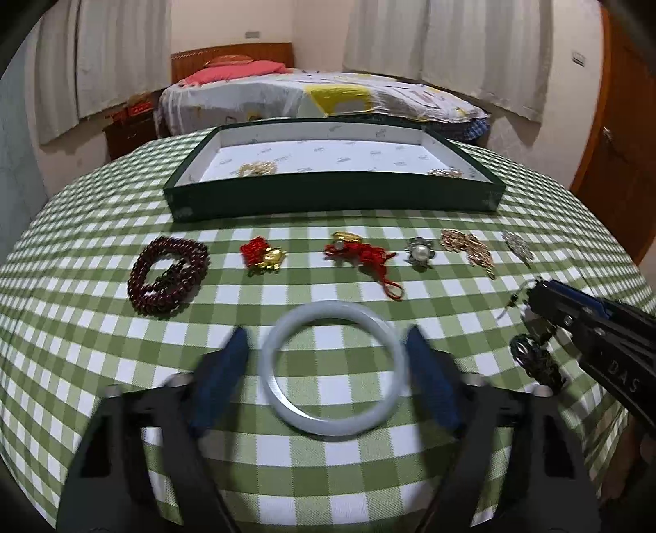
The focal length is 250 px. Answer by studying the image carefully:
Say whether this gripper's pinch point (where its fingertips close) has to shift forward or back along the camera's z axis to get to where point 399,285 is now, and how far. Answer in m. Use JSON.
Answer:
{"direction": "forward", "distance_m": 0.024}

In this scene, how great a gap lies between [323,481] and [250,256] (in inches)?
5.18

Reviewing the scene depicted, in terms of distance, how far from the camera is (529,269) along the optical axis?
17.2cm

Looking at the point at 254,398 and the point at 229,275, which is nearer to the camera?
the point at 254,398

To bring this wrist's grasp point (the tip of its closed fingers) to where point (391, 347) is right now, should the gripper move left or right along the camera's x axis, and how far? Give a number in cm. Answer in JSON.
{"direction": "right", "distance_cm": 3.1}

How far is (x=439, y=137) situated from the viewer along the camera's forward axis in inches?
12.61

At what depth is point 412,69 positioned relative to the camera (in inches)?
53.53

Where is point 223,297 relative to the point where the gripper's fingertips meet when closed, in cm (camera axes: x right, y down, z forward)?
(-6.2, -1.5, 1.0)

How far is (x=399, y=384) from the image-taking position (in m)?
0.104

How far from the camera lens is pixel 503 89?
1005mm

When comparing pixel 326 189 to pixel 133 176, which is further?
pixel 133 176

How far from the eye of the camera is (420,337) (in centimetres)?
10.0

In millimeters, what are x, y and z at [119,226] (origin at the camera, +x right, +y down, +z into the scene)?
(-211, -38, 189)

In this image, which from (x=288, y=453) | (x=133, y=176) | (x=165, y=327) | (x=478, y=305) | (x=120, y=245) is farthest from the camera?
(x=133, y=176)

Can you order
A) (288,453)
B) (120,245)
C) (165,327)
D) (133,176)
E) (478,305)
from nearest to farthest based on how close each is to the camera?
(288,453), (165,327), (478,305), (120,245), (133,176)

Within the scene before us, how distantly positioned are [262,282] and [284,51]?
3068 millimetres

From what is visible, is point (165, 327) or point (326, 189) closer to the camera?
point (165, 327)

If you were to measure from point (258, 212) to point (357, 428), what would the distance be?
172 mm

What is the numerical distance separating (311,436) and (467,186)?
0.762ft

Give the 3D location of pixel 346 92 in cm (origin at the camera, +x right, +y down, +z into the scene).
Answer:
(4.7, -44.7, 54.7)

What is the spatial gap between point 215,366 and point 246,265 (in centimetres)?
8.7

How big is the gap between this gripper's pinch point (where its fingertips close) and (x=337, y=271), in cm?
4.3

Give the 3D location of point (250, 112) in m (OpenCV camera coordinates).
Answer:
(-0.243, -0.469, 0.656)

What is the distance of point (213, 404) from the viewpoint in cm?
6.6

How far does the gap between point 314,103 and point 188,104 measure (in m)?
1.056

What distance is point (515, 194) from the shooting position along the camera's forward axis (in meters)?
0.286

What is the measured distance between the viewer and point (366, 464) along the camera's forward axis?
0.080 meters
